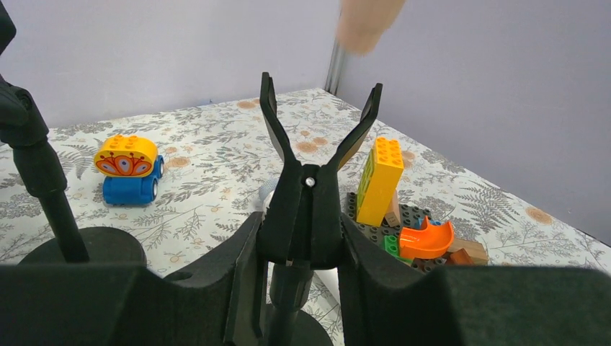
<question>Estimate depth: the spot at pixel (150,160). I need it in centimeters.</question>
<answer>About 36.5 centimeters.</answer>
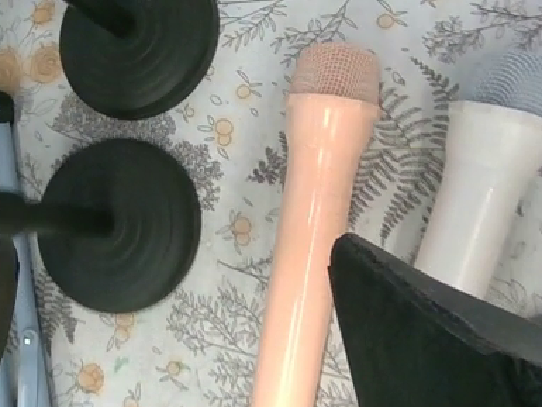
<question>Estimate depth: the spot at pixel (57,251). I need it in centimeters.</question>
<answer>About 36.7 centimeters.</answer>
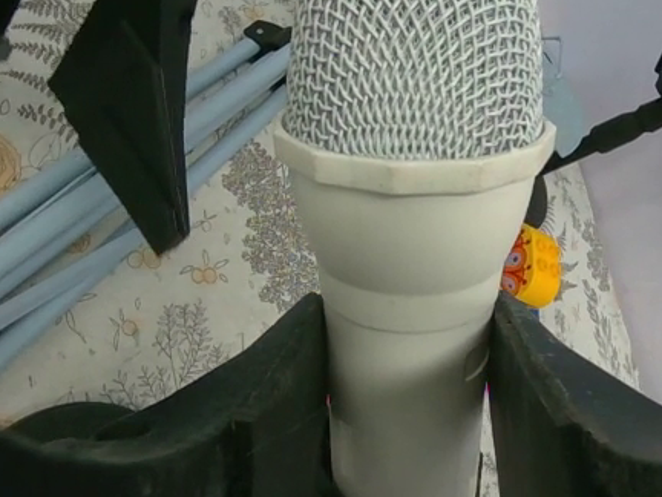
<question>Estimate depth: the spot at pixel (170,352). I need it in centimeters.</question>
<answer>About 38.9 centimeters.</answer>
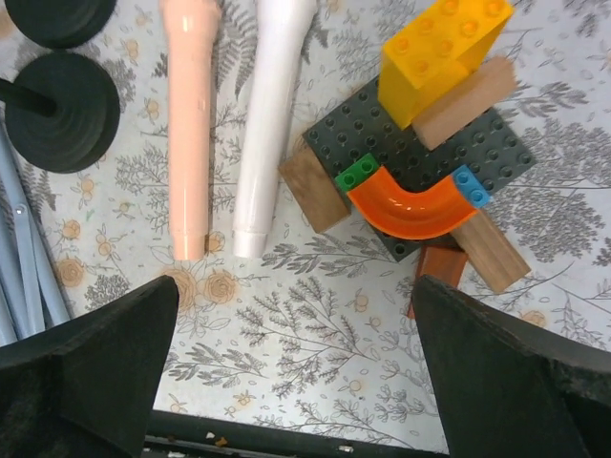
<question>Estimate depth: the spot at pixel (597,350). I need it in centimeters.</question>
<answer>About 8.6 centimeters.</answer>
